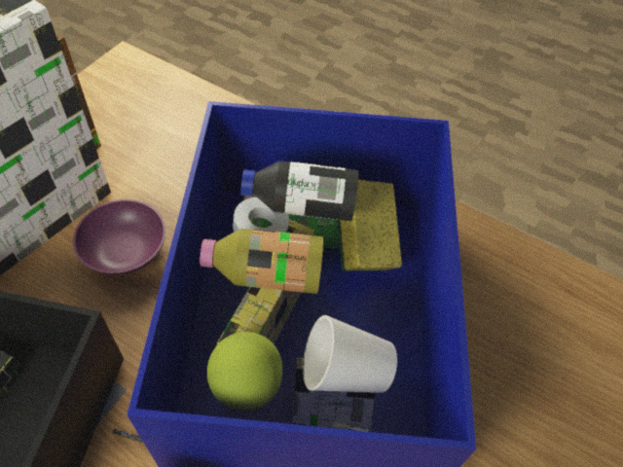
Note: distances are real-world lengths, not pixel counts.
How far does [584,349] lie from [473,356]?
142mm

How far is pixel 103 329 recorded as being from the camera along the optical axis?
64.2 centimetres

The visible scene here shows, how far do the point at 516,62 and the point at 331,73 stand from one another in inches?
28.24

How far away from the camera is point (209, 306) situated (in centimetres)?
76.6

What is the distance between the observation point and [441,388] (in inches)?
24.82

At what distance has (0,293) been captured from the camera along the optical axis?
631 millimetres

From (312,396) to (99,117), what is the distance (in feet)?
1.937

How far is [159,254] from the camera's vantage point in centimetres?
81.2

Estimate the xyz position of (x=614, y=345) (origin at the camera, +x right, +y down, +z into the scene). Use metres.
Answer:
(0.381, 0.142, 0.764)

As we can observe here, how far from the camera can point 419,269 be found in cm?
81.4

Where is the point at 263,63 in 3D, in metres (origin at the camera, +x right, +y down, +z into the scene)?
(-0.182, -0.639, 2.250)

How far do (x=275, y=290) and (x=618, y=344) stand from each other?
443 millimetres

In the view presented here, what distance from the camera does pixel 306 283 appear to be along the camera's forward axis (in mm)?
637

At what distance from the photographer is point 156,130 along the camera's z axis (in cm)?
94.8

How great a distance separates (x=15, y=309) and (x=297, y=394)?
32.2cm

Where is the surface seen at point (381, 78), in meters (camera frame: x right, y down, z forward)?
(0.257, -0.576, 2.229)

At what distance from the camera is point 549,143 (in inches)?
81.40
